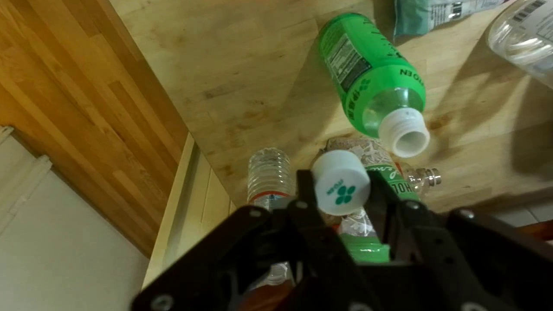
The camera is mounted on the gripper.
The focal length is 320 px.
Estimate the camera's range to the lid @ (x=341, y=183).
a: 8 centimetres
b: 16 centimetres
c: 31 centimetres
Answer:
b: 16 centimetres
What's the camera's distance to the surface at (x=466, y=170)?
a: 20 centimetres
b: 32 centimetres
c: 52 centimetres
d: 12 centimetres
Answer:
c: 52 centimetres
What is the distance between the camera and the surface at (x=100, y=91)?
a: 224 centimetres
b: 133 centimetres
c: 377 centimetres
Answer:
b: 133 centimetres
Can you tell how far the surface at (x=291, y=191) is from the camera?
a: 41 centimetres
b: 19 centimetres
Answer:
a: 41 centimetres
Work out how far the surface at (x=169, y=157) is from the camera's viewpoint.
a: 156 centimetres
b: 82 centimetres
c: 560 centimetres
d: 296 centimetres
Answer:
a: 156 centimetres
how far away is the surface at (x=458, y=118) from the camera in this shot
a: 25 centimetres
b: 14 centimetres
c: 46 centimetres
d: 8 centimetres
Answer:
c: 46 centimetres
